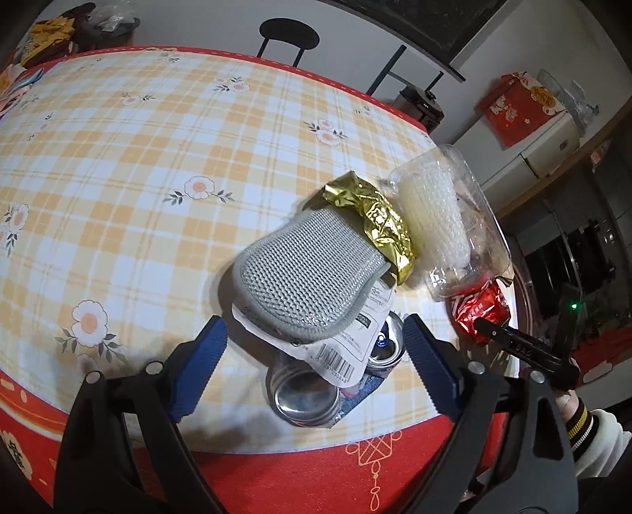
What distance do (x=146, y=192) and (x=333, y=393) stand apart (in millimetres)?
244

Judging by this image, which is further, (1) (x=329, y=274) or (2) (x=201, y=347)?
(1) (x=329, y=274)

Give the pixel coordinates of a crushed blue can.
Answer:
(316, 380)

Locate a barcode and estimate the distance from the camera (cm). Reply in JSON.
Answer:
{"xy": [336, 348], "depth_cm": 15.8}

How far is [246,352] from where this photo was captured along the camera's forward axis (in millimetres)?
173

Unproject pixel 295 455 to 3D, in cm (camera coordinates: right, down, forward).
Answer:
(-1.7, 16.4, 14.7)

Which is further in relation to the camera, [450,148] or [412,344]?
[450,148]

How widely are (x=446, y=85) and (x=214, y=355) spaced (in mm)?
1837

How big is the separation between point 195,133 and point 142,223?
0.135 m

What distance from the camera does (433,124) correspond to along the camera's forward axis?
105.2 centimetres

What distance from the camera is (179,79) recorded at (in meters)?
0.274

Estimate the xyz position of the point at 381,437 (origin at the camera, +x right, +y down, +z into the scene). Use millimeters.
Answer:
(63, 177, 179)

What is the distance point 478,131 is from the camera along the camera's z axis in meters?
1.289

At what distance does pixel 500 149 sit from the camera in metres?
1.146

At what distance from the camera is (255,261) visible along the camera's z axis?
0.164 meters

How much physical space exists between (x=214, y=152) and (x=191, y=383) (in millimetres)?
245

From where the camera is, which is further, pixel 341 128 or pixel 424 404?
pixel 341 128

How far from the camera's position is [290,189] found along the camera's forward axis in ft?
0.859

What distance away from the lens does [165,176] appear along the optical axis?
0.204 meters
